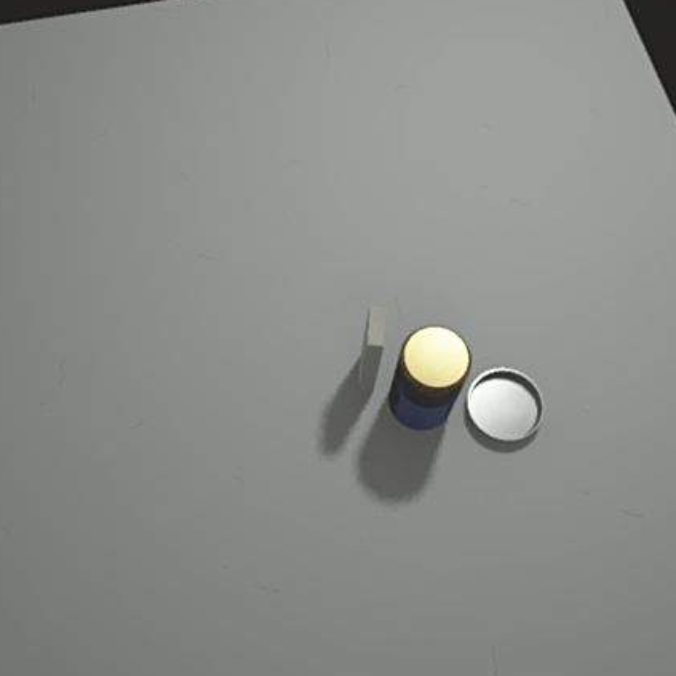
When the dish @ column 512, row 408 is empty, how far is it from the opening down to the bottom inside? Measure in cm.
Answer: 1.3
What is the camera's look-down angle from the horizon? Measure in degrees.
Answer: 67
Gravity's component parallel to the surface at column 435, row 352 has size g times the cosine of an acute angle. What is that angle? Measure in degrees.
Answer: 90
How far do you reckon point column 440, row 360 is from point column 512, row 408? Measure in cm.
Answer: 15.0
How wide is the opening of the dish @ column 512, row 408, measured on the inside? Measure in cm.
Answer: 7.4
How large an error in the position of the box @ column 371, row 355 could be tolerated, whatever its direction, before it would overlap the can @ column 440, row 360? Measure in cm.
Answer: 1.6
